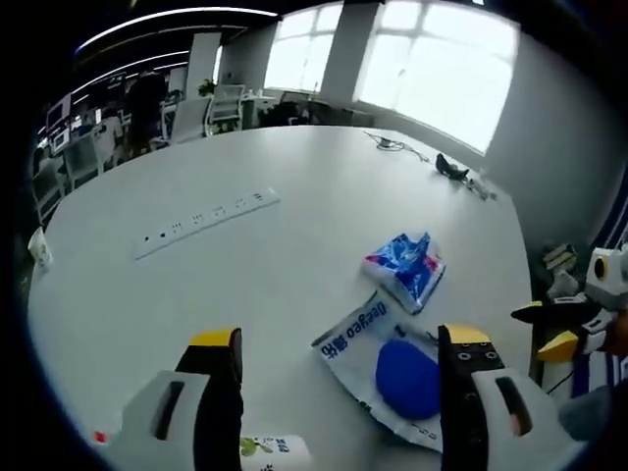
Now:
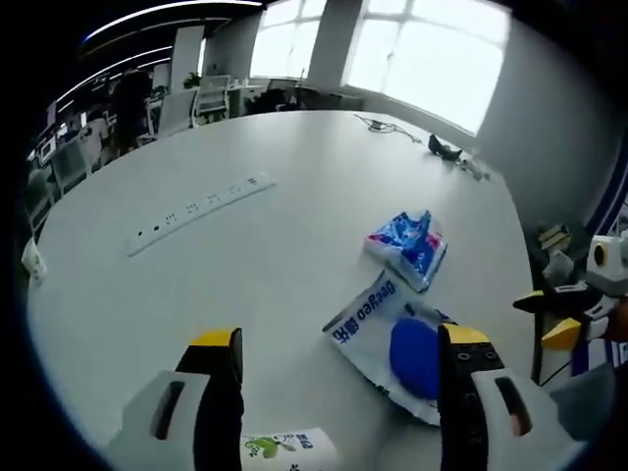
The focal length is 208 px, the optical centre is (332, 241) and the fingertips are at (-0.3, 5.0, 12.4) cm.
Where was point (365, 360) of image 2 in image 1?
[351, 377]
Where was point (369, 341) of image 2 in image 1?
[356, 359]
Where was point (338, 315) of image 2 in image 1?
[328, 331]
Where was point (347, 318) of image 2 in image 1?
[336, 335]
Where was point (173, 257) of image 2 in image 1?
[177, 264]
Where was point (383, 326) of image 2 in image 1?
[372, 344]
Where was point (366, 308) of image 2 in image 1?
[356, 327]
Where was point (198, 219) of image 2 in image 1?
[204, 229]
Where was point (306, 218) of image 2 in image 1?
[308, 235]
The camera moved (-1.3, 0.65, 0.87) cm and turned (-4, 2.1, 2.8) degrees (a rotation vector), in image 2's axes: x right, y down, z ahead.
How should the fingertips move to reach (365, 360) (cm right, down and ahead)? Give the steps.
In image 1: (351, 377)
Lens distortion: significant, but it mostly cancels in the depth
Corrected for the turn = (351, 377) rotated by (4, -2.1, -2.8) degrees = (349, 356)
Disparity in x = 349 − 365 = -16 px
Pixels from centre = 349 − 332 = 17 px
Depth = (focal length × move right − pixels from centre × move ahead) ÷ disparity = (208 × (-1.3) − 17 × 0.87) ÷ (-16) = (-270.4 − 14.79) ÷ (-16) = -285.19 ÷ (-16) = 17.8 cm
Right of the camera ≈ 3.2 cm
Down from the camera ≈ 11.6 cm
Offset = (right, down, depth) − fingertips = (3.2, 11.6, 17.8) − (-0.3, 5.0, 12.4) = (3.5, 6.6, 5.4) cm
Between the fingers? no
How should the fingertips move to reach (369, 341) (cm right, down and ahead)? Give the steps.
In image 1: (356, 359)
Lens distortion: significant, but it mostly cancels in the depth
Corrected for the turn = (356, 359) rotated by (4, -2.1, -2.8) degrees = (353, 339)
Disparity in x = 353 − 369 = -16 px
Pixels from centre = 353 − 332 = 21 px
Depth = (focal length × move right − pixels from centre × move ahead) ÷ disparity = (208 × (-1.3) − 21 × 0.87) ÷ (-16) = (-270.4 − 18.27) ÷ (-16) = -288.67 ÷ (-16) = 18.0 cm
Right of the camera ≈ 3.5 cm
Down from the camera ≈ 9.5 cm
Offset = (right, down, depth) − fingertips = (3.5, 9.5, 18.0) − (-0.3, 5.0, 12.4) = (3.8, 4.5, 5.6) cm
Between the fingers? no
